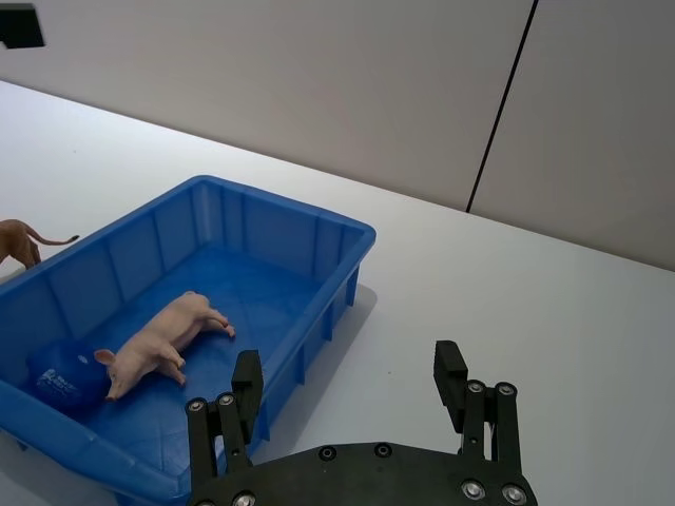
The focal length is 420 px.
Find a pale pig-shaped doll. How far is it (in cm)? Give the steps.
Location: (153, 348)
Endpoints: (144, 325), (183, 383)
Span in the image = sqrt((183 - 144)^2 + (383 - 325)^2) = 70 px
True span ≈ 4.8 cm
Depth = focal length * true span / span in the image = 420 * 4.8 / 70 = 28.8 cm
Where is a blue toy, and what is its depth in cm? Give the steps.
Location: (69, 380)
Endpoints: (60, 341), (74, 408)
Span in the image = sqrt((74 - 60)^2 + (408 - 341)^2) = 68 px
True span ≈ 4.2 cm
Depth = focal length * true span / span in the image = 420 * 4.2 / 68 = 25.9 cm
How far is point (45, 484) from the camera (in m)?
0.230
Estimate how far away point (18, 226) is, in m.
0.332
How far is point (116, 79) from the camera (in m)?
0.637
